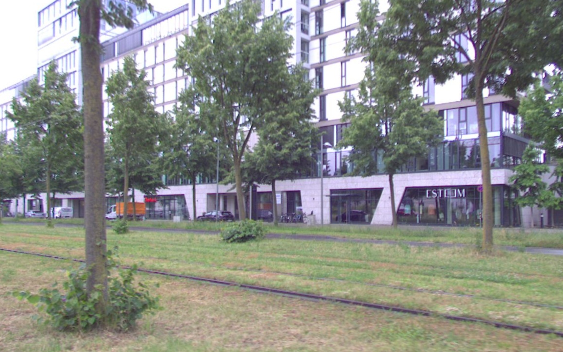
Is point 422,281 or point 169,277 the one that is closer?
point 422,281

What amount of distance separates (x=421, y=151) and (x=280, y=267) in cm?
1652

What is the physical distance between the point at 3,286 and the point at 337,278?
6.23 metres

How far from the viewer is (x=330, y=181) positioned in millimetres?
49062

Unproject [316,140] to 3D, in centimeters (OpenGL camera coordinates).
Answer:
(253, 246, -3503)

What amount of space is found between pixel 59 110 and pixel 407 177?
27879 millimetres

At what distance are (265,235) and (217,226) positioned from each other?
63.9 feet

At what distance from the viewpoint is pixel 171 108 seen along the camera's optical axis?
69.2 m

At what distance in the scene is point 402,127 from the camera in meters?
25.9

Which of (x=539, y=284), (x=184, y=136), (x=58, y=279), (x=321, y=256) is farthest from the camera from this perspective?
(x=184, y=136)

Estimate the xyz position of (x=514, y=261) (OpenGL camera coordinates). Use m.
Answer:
(6.17, -2.19, -12.54)

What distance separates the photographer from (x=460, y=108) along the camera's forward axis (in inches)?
1570

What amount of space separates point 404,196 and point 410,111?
16.5 meters

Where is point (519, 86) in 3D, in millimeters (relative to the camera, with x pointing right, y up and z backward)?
(8030, 2927, -16236)

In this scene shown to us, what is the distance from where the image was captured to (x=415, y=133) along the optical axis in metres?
26.4

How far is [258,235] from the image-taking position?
20183 mm

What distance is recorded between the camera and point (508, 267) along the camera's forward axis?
11985 millimetres

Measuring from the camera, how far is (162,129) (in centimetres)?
2805

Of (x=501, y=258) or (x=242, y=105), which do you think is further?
(x=242, y=105)

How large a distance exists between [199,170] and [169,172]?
2852mm

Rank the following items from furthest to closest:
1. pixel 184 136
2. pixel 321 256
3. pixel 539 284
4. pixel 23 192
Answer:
1. pixel 23 192
2. pixel 184 136
3. pixel 321 256
4. pixel 539 284

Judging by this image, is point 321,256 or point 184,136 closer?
point 321,256

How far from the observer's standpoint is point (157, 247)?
19.5 m
